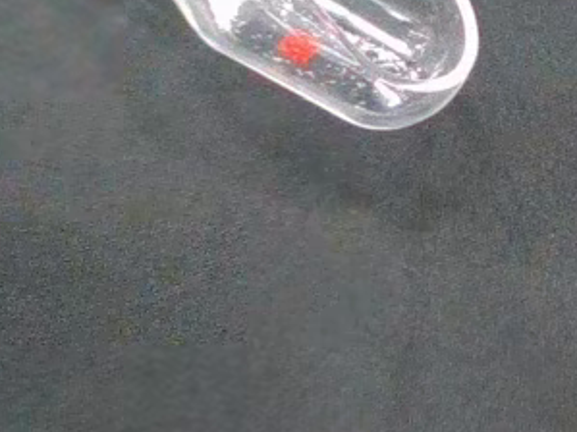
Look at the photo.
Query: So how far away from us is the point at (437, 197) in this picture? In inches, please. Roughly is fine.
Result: 9 in from the camera.
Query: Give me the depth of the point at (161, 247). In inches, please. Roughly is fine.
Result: 8 in.
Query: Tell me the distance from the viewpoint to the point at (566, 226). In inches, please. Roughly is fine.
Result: Estimated at 9 in.
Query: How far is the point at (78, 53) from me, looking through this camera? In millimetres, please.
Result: Depth: 229 mm.
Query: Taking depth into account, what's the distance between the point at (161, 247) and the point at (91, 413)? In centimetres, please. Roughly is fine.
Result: 3 cm or so.
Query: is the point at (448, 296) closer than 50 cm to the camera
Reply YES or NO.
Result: YES
